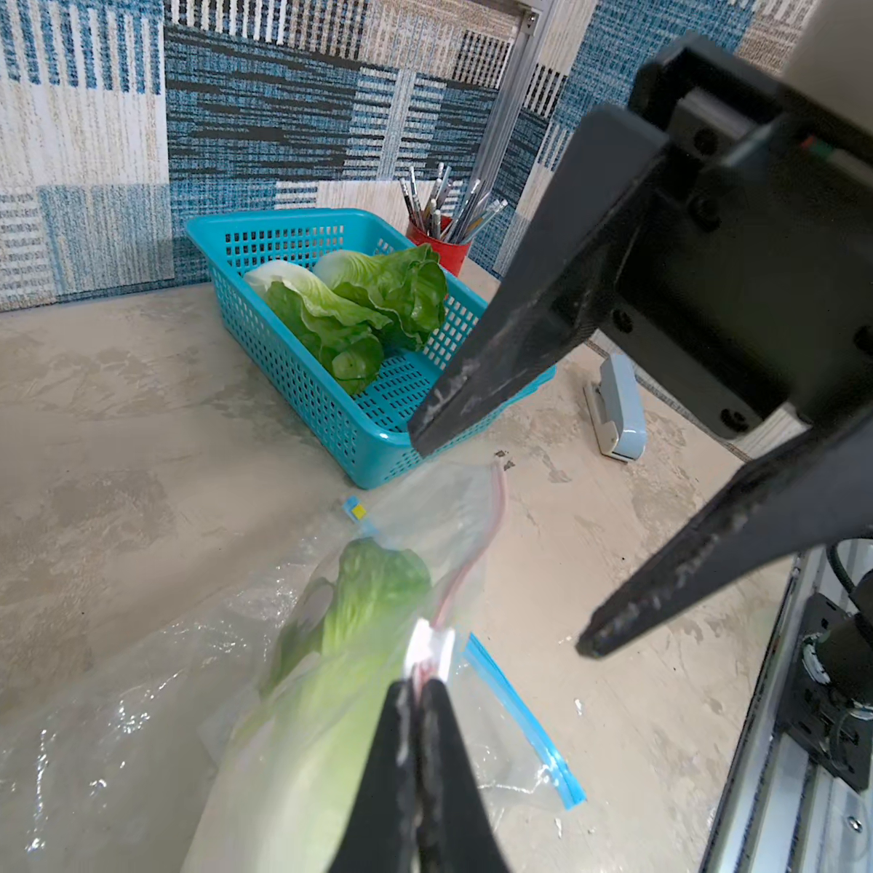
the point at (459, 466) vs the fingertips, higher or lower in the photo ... higher
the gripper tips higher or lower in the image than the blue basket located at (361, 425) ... lower
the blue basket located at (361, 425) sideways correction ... 45 mm left
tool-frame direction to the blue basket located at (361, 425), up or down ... down
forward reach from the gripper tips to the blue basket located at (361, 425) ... 279 mm
